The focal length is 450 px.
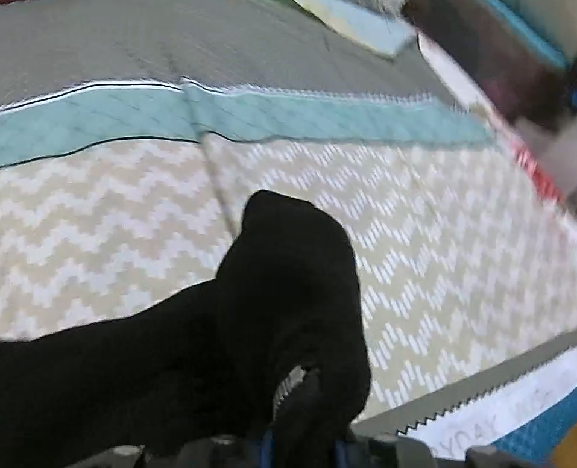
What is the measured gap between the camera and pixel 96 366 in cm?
20.5

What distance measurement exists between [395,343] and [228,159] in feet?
0.683

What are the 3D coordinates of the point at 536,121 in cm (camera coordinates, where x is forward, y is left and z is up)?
(70.4, -43.7, 22.1)

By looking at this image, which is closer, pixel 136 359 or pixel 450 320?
pixel 136 359

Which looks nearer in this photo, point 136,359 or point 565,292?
point 136,359

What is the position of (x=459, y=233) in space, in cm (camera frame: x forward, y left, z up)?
(43.7, -17.4, 0.5)

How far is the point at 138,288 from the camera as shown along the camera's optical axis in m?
0.288

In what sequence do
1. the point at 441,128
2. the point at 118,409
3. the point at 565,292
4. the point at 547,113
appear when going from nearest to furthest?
the point at 118,409
the point at 565,292
the point at 441,128
the point at 547,113

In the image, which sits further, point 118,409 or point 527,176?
point 527,176

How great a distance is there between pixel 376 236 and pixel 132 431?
271 millimetres

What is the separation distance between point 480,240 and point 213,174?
0.277 m

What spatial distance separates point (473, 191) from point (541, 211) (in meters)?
0.126

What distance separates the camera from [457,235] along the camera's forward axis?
0.433 meters

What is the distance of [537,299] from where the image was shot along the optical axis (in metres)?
0.419

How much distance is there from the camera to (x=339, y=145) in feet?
1.514

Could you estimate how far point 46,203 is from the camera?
309mm

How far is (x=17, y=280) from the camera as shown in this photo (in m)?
0.267

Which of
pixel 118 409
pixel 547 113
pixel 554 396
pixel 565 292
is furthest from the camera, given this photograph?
pixel 547 113

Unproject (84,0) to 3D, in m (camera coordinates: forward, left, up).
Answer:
(0.489, 0.265, 0.319)

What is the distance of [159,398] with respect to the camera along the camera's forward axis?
0.679ft

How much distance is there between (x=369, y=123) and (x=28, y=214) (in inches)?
14.56

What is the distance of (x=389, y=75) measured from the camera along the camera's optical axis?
0.599m

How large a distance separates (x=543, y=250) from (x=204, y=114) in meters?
0.408
